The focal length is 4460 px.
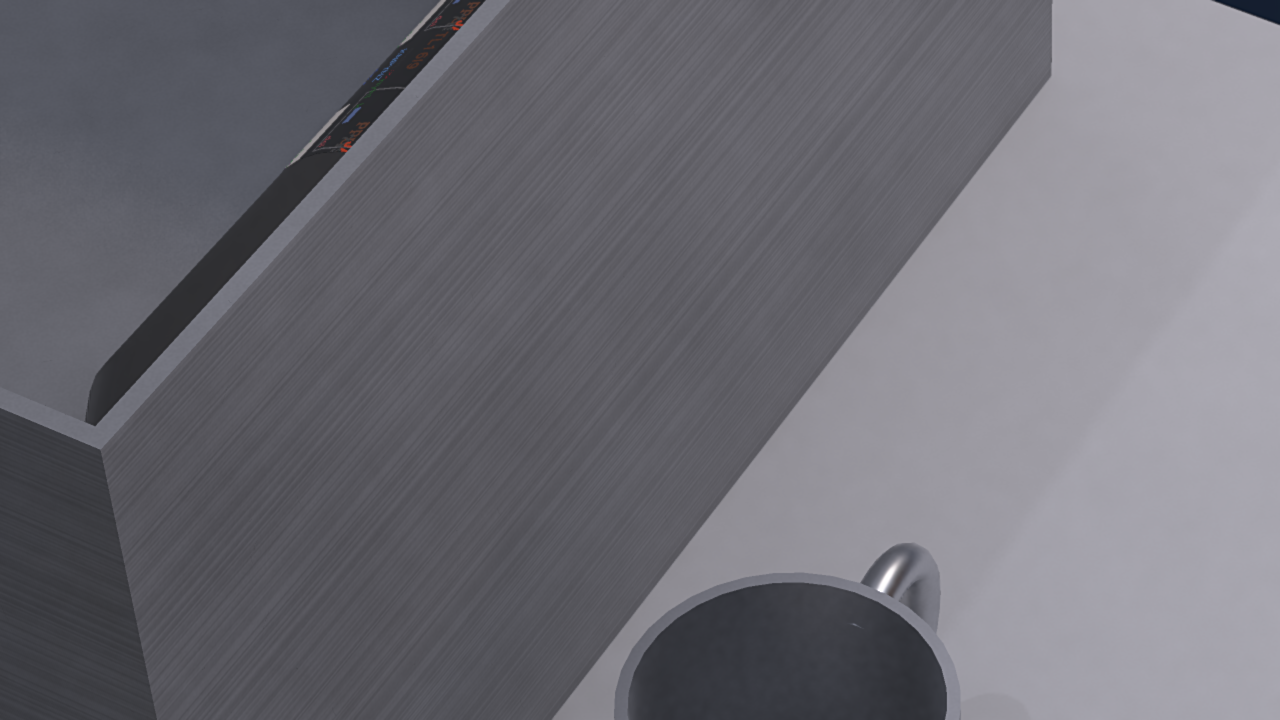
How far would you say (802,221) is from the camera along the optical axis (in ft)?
3.68

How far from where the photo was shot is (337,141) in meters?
1.11

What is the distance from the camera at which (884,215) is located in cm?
116.9

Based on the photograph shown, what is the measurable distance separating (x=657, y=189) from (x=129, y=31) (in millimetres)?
286

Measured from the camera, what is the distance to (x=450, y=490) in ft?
3.27

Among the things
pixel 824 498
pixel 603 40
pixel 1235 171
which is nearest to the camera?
pixel 603 40

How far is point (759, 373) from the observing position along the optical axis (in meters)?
1.13

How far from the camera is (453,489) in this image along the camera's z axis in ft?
3.27

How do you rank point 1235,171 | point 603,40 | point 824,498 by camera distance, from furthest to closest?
1. point 1235,171
2. point 824,498
3. point 603,40

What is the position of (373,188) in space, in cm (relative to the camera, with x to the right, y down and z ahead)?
(-5.5, -3.5, 91.6)

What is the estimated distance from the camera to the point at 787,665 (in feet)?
3.38

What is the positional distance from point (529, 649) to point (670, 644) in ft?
0.21

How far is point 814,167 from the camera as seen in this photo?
3.663 feet

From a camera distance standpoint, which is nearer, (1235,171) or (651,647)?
(651,647)

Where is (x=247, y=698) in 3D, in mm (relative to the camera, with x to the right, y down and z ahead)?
(-83, 72, 943)

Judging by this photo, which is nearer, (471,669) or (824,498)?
(471,669)

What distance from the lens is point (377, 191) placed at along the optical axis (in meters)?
0.92

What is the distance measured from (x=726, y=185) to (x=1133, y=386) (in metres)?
0.14

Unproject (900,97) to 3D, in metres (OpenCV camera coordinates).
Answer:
(0.067, -0.068, 1.151)

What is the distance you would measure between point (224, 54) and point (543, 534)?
0.888 feet

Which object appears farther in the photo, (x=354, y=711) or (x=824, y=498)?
(x=824, y=498)

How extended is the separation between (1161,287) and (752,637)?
212 mm

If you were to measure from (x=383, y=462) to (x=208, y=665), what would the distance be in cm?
6.6
